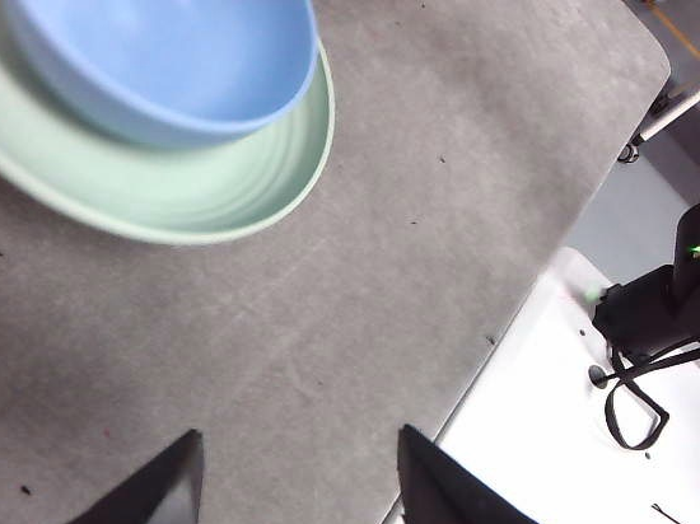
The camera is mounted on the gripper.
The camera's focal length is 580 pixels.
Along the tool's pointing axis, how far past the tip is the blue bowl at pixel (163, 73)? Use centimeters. The blue bowl at pixel (163, 73): 25.8 cm.
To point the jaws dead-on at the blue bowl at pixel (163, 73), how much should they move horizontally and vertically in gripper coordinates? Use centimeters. Move 8.2 cm left and 8.0 cm up.
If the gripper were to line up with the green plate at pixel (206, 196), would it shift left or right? Left for the green plate at pixel (206, 196).
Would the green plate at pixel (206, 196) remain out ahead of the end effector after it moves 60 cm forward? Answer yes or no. No
